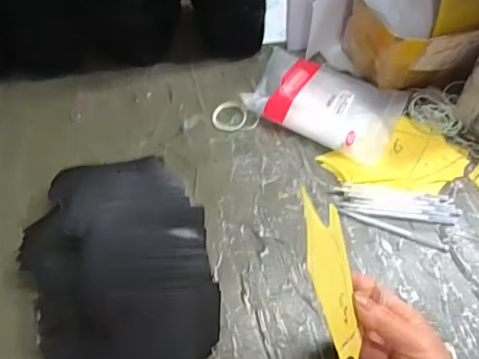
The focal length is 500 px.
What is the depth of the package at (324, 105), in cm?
58.5
